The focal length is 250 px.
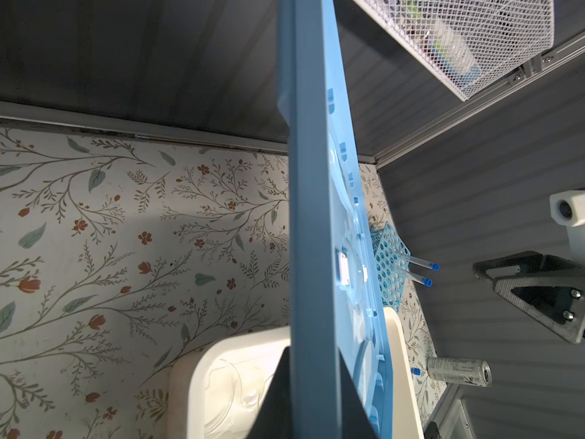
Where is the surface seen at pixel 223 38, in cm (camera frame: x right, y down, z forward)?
(-8.8, -22.1, 32.9)

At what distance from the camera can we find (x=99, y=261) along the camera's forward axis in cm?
33.1

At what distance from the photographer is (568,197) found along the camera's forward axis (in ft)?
0.768

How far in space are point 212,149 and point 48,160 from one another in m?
0.220

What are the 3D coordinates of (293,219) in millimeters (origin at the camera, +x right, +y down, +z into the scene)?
(1, 0, 68)

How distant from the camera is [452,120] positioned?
0.715 m

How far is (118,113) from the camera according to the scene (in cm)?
41.0

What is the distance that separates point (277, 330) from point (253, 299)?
7.45 inches

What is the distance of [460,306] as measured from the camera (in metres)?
0.747

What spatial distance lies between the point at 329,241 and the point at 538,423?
3.308 feet

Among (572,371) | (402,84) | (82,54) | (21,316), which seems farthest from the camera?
(572,371)

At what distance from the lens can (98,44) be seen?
0.302 metres

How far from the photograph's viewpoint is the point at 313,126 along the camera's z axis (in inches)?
2.79

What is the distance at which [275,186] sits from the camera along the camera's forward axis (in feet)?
1.772

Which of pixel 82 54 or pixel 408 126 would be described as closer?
pixel 82 54

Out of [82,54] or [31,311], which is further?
[82,54]

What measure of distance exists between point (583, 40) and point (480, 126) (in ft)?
0.767

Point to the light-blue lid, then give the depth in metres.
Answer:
(312, 228), 0.065 metres
